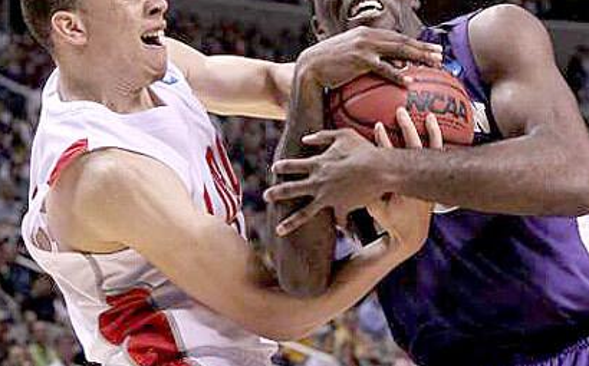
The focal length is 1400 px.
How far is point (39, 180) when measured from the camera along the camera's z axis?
3180mm

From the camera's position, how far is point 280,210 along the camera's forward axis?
9.26 feet

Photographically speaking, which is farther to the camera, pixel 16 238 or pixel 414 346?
pixel 16 238

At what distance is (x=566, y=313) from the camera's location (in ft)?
10.6

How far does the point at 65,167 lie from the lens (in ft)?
9.96

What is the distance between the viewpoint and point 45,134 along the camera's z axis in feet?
10.4

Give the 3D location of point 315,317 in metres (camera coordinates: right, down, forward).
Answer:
(0.04, 0.29, 3.01)

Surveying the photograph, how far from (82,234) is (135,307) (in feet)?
0.69

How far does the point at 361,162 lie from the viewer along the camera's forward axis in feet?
8.78

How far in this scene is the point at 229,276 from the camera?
9.72ft

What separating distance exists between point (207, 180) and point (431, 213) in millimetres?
525

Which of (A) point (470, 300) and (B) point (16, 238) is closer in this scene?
(A) point (470, 300)

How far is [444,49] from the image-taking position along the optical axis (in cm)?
316

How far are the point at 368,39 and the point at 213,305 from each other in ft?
2.32

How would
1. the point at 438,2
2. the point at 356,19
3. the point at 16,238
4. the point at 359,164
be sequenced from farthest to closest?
the point at 438,2 → the point at 16,238 → the point at 356,19 → the point at 359,164

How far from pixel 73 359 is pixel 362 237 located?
6.82m

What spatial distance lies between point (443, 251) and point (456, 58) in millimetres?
451

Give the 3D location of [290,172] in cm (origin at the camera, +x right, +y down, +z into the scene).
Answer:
(-1, -2, 276)

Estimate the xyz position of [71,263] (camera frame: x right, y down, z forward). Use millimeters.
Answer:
(-500, 180, 3140)

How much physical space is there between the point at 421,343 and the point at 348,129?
0.78m

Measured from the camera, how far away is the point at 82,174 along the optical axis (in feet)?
9.89

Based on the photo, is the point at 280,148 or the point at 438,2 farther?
the point at 438,2

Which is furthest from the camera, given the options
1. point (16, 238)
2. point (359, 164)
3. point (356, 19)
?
point (16, 238)
